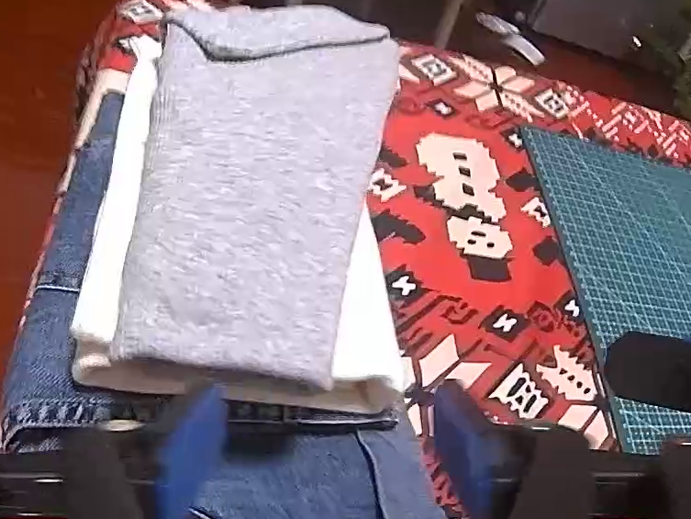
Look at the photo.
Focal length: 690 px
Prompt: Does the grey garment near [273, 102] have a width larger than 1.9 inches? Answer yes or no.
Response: Yes

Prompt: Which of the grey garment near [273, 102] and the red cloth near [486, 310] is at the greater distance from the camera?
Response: red cloth

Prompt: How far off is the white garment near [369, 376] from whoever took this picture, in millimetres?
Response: 283

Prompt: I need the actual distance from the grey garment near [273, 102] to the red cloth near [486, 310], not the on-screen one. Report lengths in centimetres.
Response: 19.3

